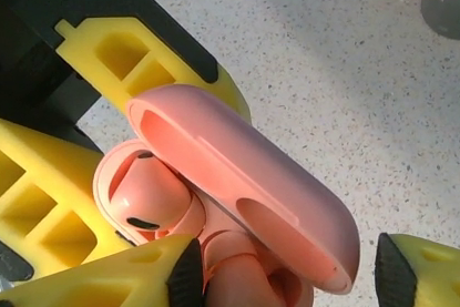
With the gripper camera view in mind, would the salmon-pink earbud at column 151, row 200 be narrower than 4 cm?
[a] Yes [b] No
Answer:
[a]
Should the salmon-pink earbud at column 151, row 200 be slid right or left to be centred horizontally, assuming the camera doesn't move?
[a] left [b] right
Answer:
[b]
